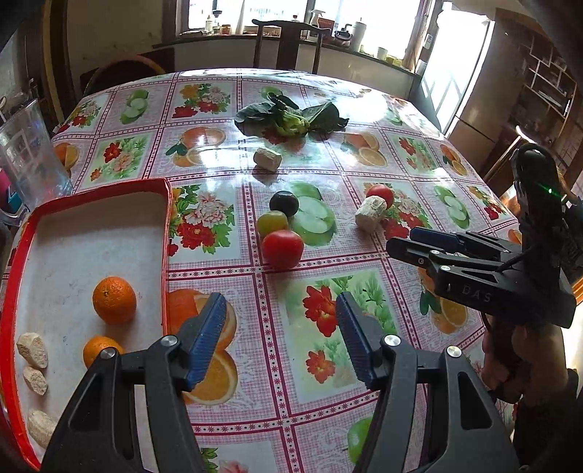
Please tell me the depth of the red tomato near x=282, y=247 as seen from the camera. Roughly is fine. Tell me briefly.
17 cm from the camera.
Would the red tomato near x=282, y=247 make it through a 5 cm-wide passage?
yep
